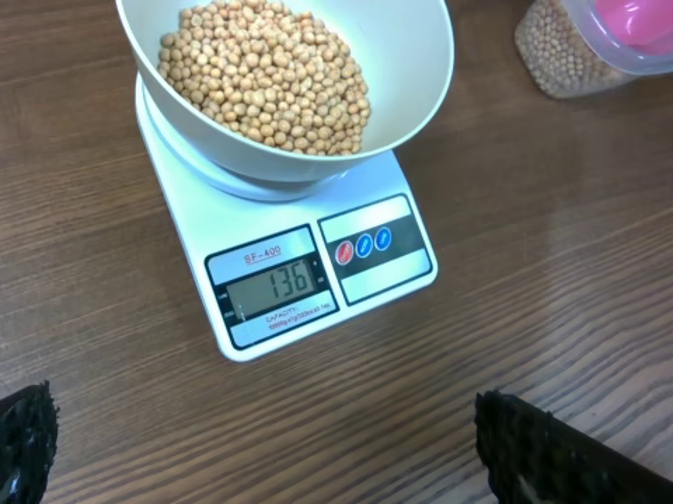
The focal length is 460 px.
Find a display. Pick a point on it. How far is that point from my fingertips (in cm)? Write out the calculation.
Where the fingertips would meet: at (272, 414), depth ≈ 9.5 cm
Display: at (283, 282), depth ≈ 26.0 cm
Forward = object depth − fingertip depth = 26.0 − 9.5 = 16.5 cm
Right of the fingertips ≈ 0.5 cm
Down from the fingertips ≈ -1.7 cm
Distance = √(forward² + right² + down²) = √(16.5² + 0.5² + (-1.7)²) = 16.6 cm
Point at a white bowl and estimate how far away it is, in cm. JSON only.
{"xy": [396, 32], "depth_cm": 26.0}
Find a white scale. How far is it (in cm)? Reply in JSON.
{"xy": [309, 251], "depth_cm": 26.8}
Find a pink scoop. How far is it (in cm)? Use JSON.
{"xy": [655, 25], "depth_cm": 33.0}
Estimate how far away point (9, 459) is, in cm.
8.0
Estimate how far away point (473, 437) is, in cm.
28.4
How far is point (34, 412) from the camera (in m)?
0.09
